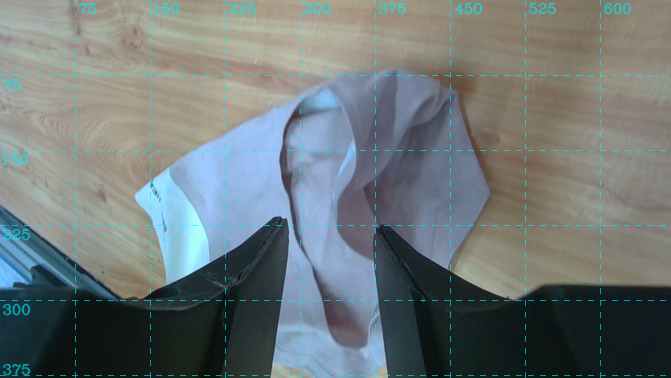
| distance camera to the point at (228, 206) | 258 mm |
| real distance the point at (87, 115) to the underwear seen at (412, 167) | 330 mm |
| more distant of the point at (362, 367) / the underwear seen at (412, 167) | the point at (362, 367) |
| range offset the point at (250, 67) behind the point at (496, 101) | 67 mm |
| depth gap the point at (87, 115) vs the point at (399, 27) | 169 mm |
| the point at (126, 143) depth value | 317 mm |
